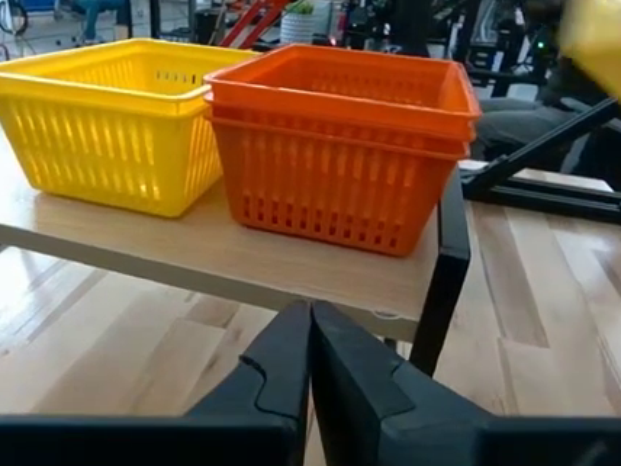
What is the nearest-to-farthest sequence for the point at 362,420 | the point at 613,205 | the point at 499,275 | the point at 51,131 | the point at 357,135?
the point at 362,420 → the point at 357,135 → the point at 51,131 → the point at 499,275 → the point at 613,205

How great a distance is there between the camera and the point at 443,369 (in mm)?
383

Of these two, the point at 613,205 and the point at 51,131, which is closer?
the point at 51,131

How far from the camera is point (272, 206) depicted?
0.744ft

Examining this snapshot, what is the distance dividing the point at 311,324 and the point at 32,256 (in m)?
0.454

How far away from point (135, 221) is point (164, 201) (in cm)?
2.0

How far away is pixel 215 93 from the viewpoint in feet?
0.652

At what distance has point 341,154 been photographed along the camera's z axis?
20.2 cm

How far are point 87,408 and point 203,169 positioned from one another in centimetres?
18.8

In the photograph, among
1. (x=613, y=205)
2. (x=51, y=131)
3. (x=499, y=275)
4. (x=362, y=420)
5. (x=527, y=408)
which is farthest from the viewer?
(x=613, y=205)

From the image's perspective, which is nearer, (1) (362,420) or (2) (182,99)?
(1) (362,420)

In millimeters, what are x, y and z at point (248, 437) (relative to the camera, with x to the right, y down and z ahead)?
(-5, 15, 34)

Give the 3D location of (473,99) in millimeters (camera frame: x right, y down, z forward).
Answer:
(72, -59, 215)

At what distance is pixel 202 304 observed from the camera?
0.417m

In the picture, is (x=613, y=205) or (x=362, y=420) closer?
(x=362, y=420)

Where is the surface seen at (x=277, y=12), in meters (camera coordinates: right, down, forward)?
(-0.042, -0.275, 0.588)

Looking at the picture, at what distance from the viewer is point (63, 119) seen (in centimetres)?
21.5

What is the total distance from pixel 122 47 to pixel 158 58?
0.091 ft

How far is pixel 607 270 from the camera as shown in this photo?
0.558 metres

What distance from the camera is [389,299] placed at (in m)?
0.202

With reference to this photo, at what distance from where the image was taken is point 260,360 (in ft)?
0.238

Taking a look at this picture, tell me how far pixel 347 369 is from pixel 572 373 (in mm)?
395

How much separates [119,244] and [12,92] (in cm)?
8.8
